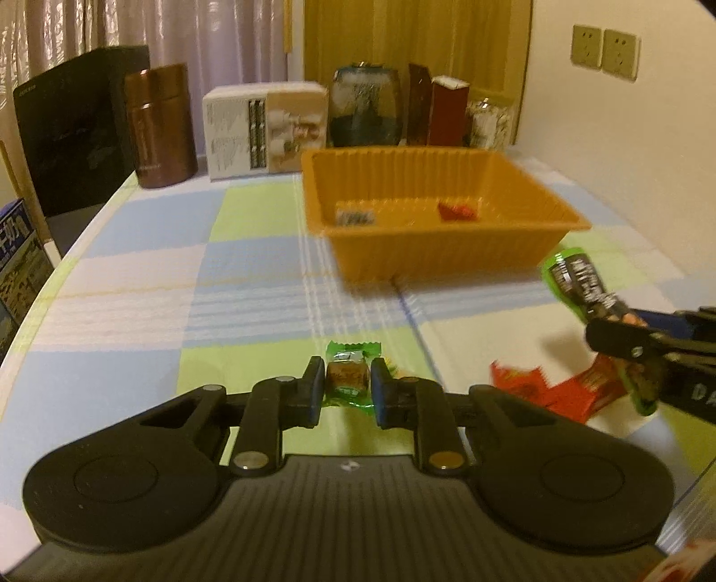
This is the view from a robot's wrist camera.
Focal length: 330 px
At what distance from the camera does point (450, 158) appear, in millimetres?
Approx. 411 mm
Kindly provide the distance between point (551, 280) and point (211, 397). [millimetres]
Approx. 190 mm
How far are point (107, 168) and point (192, 214) from each other, in millimetres?
Approx. 455 mm
distance camera point (192, 214)
[millimetres]
Approx. 388 mm
More than 300 mm between the camera and point (551, 280)? Yes or no?
No
